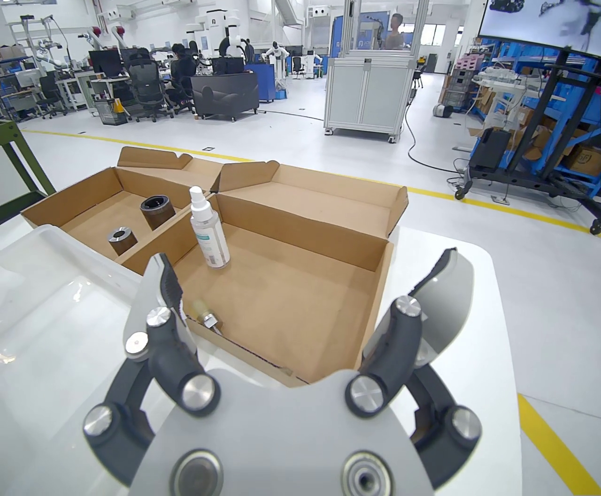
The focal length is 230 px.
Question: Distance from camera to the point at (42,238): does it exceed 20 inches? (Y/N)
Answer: N

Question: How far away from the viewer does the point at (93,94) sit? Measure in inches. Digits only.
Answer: 151.5

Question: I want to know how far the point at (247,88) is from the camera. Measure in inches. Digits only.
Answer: 139.3

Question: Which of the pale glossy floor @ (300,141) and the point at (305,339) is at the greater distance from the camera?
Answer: pale glossy floor @ (300,141)

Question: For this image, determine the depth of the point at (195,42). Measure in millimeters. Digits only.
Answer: 3298

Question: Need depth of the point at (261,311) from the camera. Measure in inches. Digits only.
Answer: 12.6

